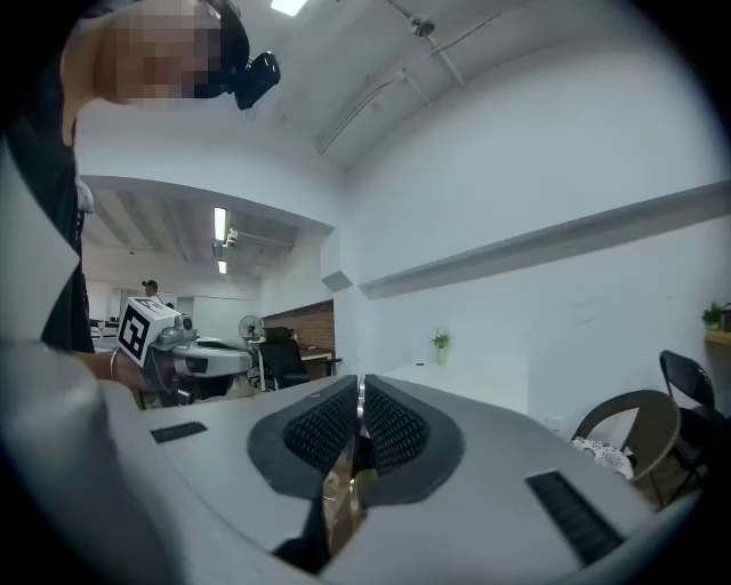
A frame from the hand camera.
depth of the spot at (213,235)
2.77m

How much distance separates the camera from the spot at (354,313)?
1.70m

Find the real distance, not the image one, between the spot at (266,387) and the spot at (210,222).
3.36m

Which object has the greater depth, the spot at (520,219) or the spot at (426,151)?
the spot at (426,151)

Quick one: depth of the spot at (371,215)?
1.65m

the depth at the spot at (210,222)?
2.60m

